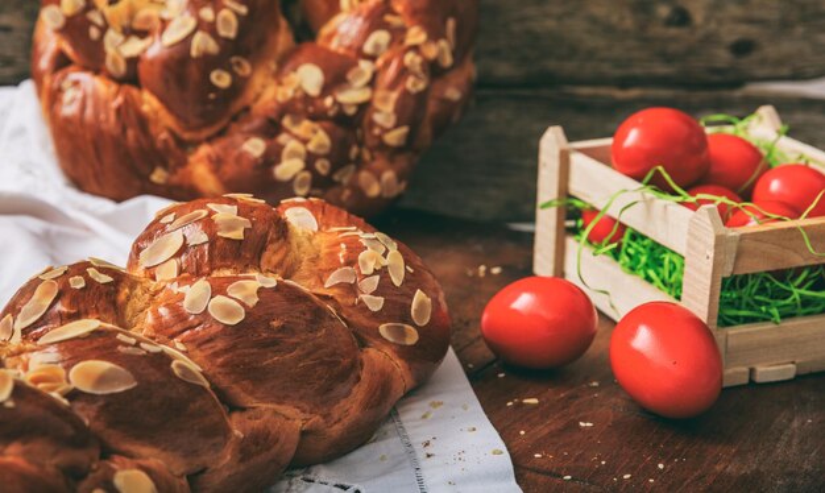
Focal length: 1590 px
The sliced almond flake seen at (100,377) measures 1.2 centimetres across.
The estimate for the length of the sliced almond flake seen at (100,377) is 2.3 centimetres.
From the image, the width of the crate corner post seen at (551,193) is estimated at 1.4 centimetres.
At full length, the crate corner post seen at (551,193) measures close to 7.3 centimetres.
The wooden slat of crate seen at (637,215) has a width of 1.9 centimetres.
